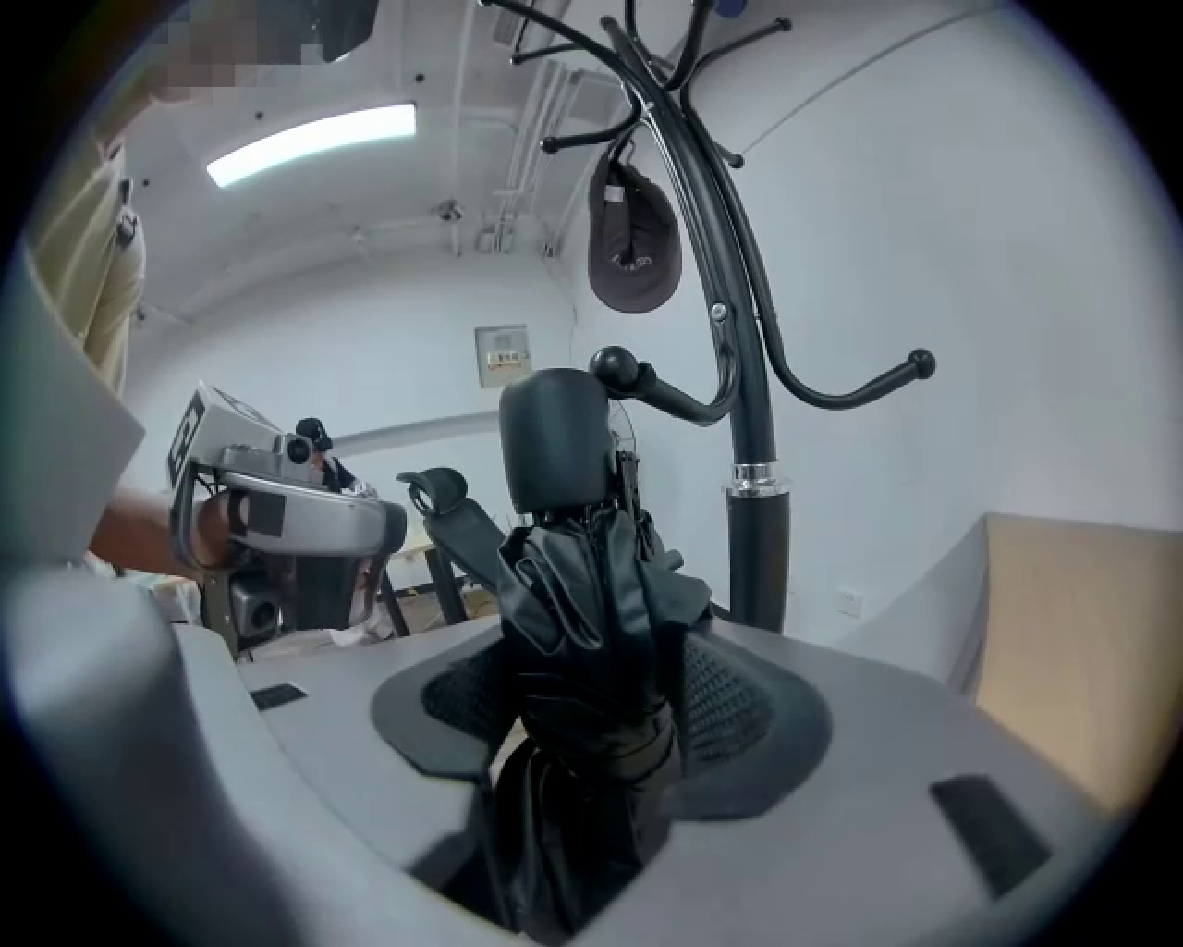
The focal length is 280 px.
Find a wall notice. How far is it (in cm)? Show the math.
Pixel: (501, 354)
Opposite edges: (478, 359), (530, 353)
Size in the image = √((530 - 478)² + (359 - 353)²) = 52 px
True size ≈ 47.4 cm
Depth = focal length · true size / size in the image = 280 · 47.4 / 52 = 255.2 cm
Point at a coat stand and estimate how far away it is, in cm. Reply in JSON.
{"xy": [736, 389], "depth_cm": 17.1}
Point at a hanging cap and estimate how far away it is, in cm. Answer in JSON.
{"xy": [636, 232], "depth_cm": 37.7}
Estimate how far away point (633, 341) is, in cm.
177.6
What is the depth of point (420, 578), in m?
2.116
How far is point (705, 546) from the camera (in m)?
1.505
